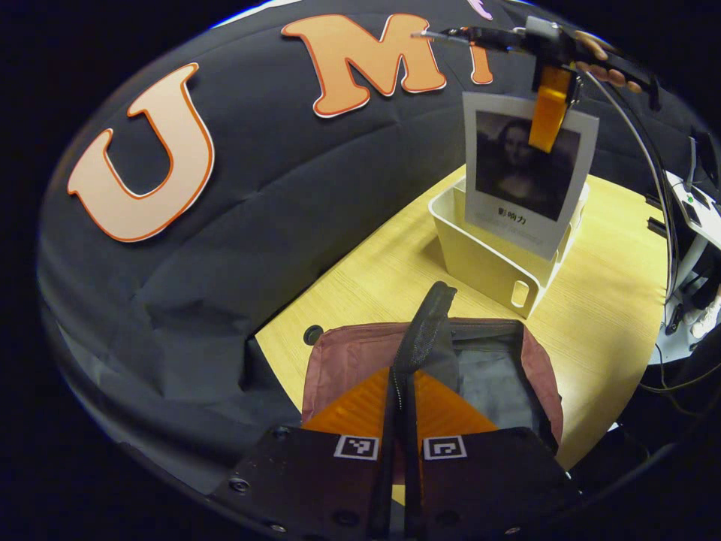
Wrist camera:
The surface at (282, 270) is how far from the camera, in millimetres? 542 millimetres
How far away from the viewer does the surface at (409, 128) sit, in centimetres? 46.9 centimetres
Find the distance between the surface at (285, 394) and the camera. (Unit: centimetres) 50.1 centimetres
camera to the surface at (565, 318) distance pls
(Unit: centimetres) 33.4 centimetres
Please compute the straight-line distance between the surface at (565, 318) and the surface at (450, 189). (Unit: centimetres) 37.5 centimetres
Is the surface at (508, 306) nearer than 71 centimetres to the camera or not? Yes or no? yes
